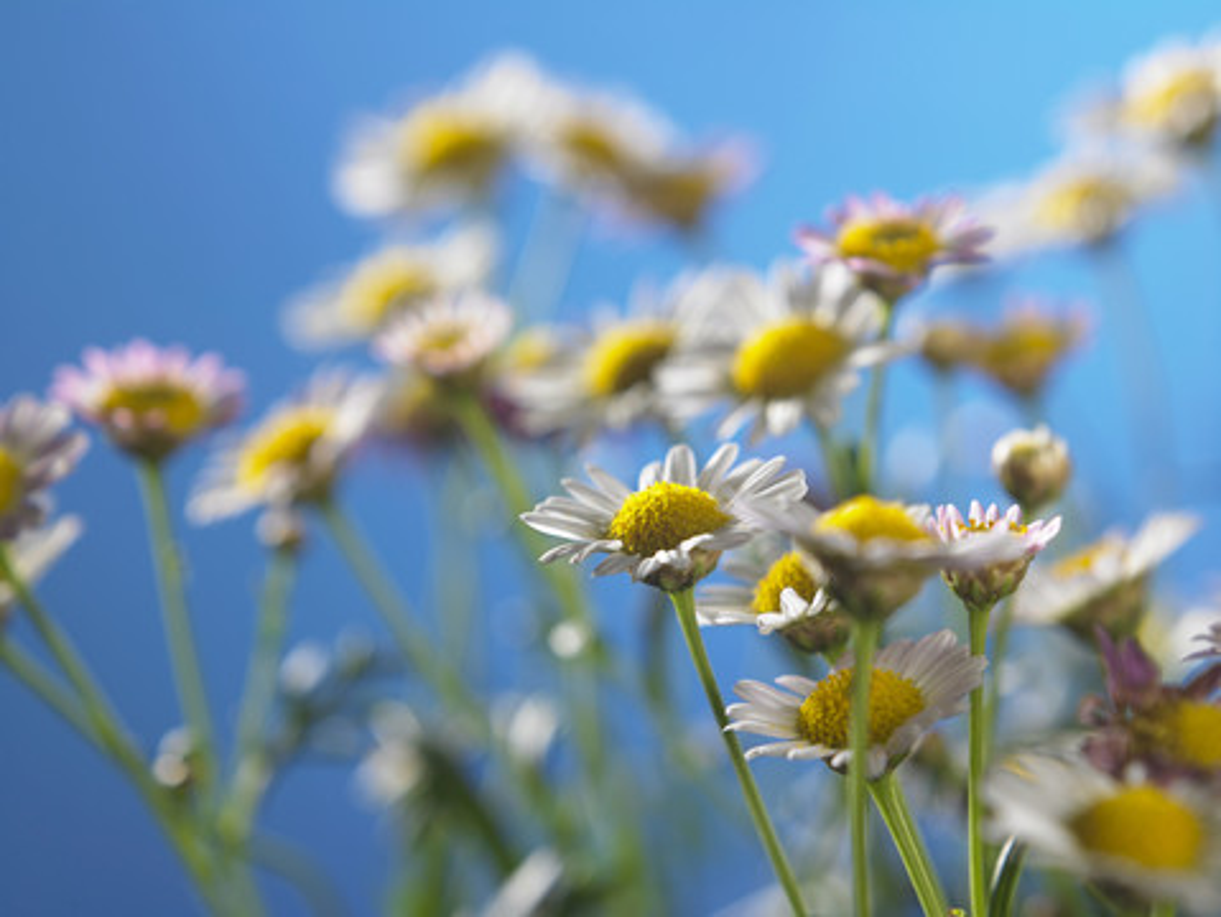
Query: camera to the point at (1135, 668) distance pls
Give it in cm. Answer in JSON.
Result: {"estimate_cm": 17.7}
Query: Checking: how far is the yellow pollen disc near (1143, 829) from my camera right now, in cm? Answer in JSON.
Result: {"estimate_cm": 15.6}
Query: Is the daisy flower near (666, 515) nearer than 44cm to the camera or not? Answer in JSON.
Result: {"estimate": true}
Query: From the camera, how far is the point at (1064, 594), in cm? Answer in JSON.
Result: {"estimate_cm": 22.7}
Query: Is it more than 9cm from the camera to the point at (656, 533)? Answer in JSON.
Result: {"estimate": true}
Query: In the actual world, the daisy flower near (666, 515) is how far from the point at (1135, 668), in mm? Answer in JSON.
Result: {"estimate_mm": 41}
